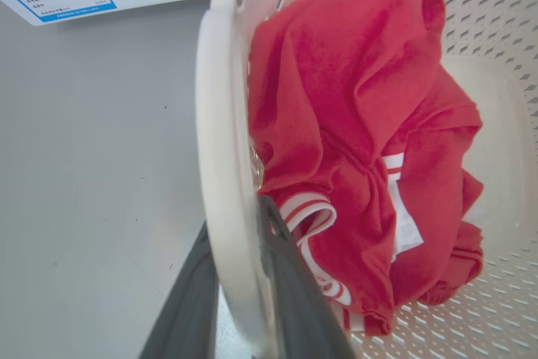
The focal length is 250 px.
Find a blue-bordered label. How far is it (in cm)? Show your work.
Pixel: (55, 3)
Opposite edges: (23, 4), (115, 4)
Size in pixels = 115 - 23 = 92 px
Physical size ~ 7.3 cm
Distance = focal length * physical size / size in pixels = 250 * 7.3 / 92 = 19.8 cm
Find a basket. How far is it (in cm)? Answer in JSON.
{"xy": [509, 316], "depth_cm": 14.8}
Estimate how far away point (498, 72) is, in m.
0.209
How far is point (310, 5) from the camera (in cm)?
12.2
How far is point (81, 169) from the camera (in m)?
0.227
